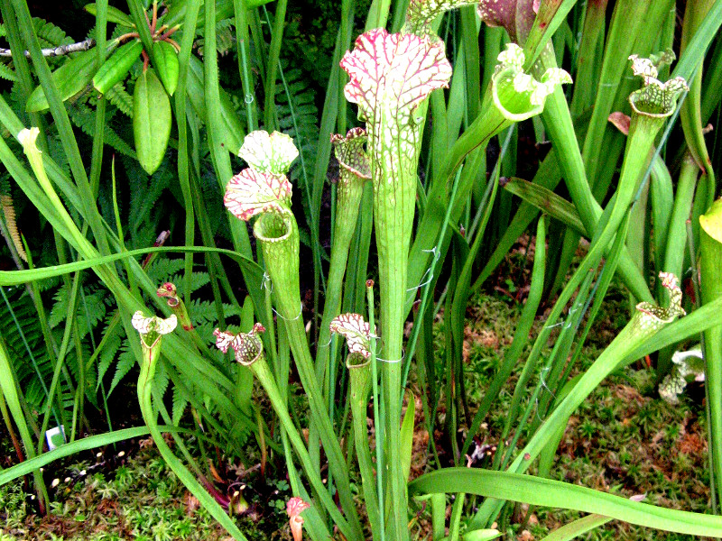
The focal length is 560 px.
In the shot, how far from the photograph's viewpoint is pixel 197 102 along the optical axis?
794 mm

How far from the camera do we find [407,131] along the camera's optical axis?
45 cm

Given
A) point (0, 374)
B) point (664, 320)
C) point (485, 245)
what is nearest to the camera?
point (664, 320)

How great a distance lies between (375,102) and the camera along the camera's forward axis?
0.44 m

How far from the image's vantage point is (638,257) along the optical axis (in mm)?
1135

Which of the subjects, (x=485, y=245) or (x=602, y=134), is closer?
(x=602, y=134)

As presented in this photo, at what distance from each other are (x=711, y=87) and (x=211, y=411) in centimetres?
113

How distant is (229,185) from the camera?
0.53 m

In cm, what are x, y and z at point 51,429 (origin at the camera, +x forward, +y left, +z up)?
(107, 59, -31)

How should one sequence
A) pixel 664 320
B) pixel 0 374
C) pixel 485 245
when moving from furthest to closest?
pixel 485 245
pixel 0 374
pixel 664 320

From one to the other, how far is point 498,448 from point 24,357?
3.29ft

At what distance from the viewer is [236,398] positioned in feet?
2.71

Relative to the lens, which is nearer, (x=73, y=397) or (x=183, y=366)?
(x=183, y=366)

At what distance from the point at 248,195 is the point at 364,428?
35cm

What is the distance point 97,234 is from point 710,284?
820 mm

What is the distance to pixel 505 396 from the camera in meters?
1.23

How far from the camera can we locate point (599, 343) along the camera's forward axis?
1.34m

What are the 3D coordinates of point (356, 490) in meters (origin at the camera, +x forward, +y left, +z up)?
(1.04, 0.01, -0.41)

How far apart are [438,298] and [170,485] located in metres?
0.78

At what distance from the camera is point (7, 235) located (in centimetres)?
93

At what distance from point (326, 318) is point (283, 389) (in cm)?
12

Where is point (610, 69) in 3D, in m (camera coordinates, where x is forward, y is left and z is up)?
(0.88, -0.40, 0.32)

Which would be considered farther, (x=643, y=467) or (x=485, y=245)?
(x=485, y=245)
